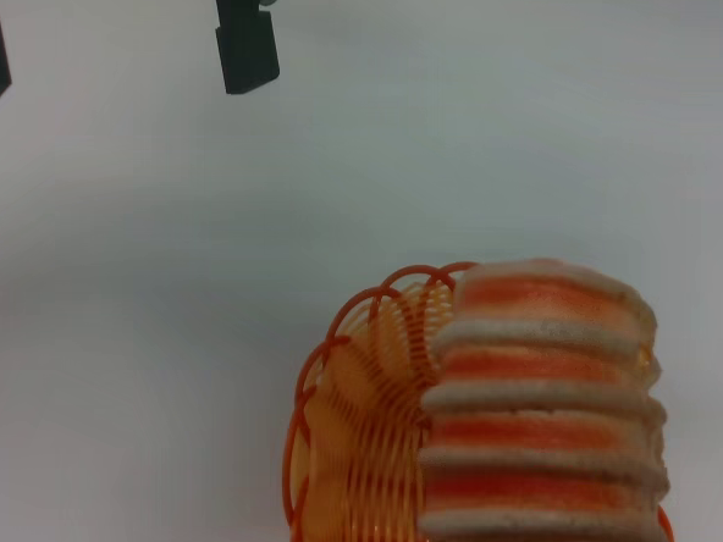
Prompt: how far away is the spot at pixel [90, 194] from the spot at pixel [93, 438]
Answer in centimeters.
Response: roughly 11.3 centimeters

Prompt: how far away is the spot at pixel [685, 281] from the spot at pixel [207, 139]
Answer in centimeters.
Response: roughly 25.0 centimeters

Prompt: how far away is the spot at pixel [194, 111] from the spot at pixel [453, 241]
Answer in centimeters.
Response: roughly 14.3 centimeters

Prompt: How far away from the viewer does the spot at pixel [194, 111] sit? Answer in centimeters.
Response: roughly 36.9 centimeters

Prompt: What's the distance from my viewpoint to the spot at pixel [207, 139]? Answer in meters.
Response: roughly 0.362 meters

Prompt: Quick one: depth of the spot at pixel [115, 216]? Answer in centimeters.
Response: roughly 32.9 centimeters

